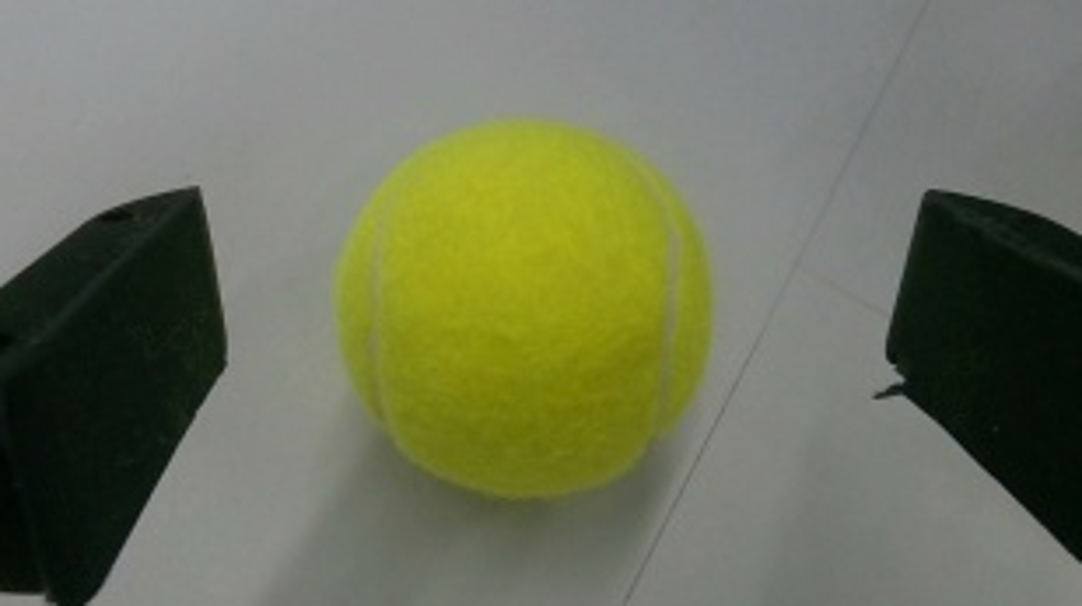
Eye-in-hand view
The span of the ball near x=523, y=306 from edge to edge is 60 mm.
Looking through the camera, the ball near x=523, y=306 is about 105 mm away.
